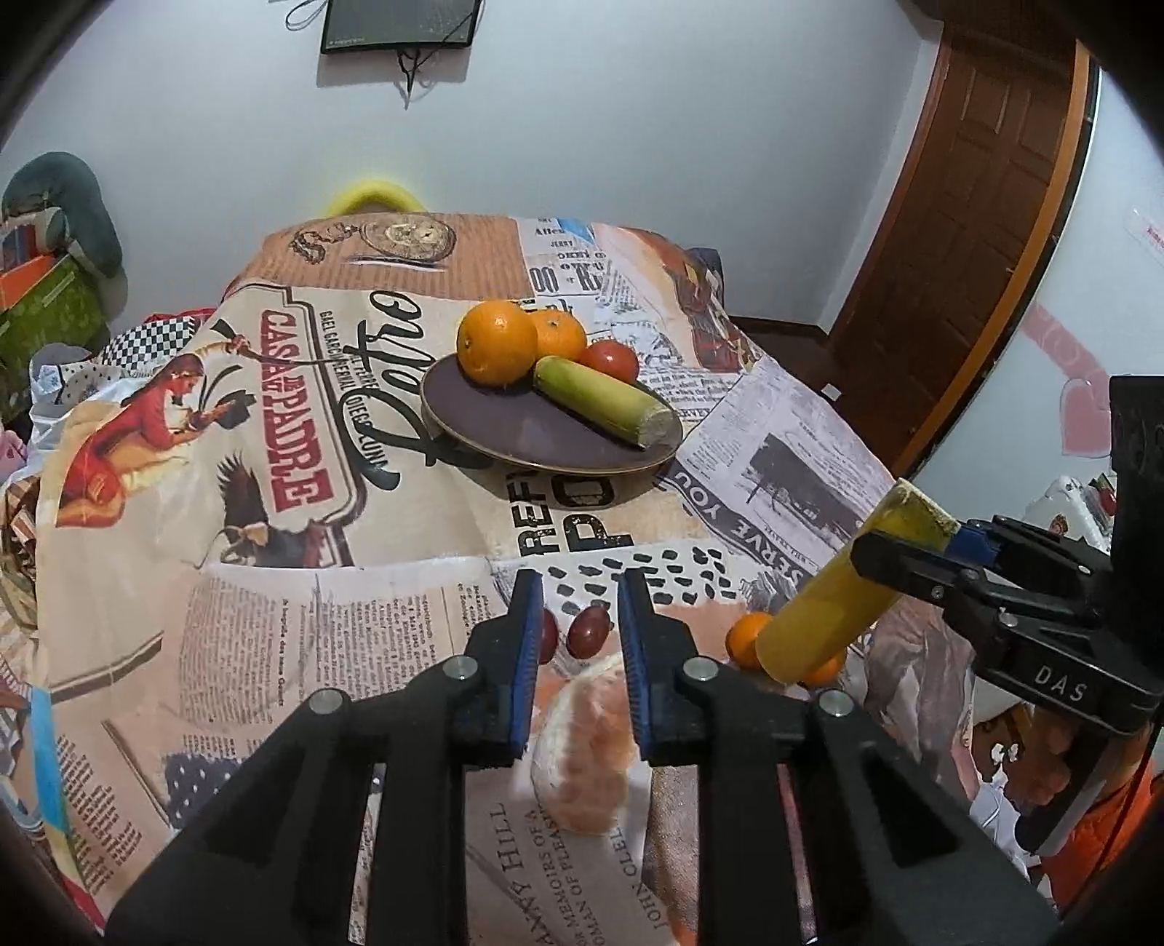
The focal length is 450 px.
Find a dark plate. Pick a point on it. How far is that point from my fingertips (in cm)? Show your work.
Where the fingertips would meet: pixel (583, 585), depth ≈ 13.1 cm
Dark plate: pixel (515, 425), depth ≈ 31.9 cm
Ahead = object depth − fingertip depth = 31.9 − 13.1 = 18.8 cm
Right of the fingertips ≈ -4.9 cm
Down from the fingertips ≈ -6.6 cm
Straight-line distance = √(ahead² + right² + down²) = √(18.8² + (-4.9)² + (-6.6)²) = 20.5 cm
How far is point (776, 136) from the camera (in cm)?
119.6
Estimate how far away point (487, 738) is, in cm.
6.6
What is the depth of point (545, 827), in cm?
14.6
